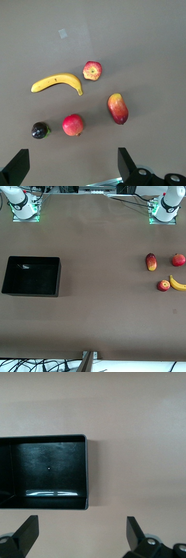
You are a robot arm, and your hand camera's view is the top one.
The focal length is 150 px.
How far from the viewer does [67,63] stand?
0.554m

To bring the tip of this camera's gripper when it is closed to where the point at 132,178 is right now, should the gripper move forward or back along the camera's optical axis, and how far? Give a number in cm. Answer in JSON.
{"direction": "back", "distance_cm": 6.2}

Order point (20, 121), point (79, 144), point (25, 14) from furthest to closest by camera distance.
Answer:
1. point (79, 144)
2. point (20, 121)
3. point (25, 14)

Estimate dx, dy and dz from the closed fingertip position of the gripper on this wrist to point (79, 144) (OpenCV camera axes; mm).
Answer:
(-36, 149, 455)

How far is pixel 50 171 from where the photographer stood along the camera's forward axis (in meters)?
0.630

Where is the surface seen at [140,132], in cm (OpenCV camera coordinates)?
(19.4, 16.5, 63.1)

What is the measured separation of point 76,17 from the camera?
0.528 m

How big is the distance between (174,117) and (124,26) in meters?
0.415

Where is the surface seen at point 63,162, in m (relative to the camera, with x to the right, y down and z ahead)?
(-0.125, 0.298, 0.628)

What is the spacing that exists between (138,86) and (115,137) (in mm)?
228

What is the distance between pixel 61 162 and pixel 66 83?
33.6 centimetres

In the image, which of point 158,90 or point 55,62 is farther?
point 158,90

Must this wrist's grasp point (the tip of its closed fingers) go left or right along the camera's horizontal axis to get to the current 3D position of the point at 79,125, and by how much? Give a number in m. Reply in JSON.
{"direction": "left", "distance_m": 0.027}

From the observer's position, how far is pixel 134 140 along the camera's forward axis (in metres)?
0.636

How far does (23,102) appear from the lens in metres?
0.565

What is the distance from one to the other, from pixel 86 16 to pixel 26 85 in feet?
1.082

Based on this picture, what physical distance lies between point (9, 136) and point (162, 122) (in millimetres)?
630

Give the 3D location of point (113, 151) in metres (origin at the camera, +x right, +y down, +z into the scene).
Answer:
(0.086, 0.249, 0.638)

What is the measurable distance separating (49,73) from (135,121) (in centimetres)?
39.1

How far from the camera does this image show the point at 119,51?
1.847 feet

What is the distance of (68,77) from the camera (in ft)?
1.769

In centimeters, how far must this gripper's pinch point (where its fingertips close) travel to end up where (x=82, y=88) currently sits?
42.2

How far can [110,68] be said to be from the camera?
0.571m

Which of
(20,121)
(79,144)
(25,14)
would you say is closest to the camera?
(25,14)

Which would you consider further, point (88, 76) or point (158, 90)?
point (158, 90)

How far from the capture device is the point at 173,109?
0.624m
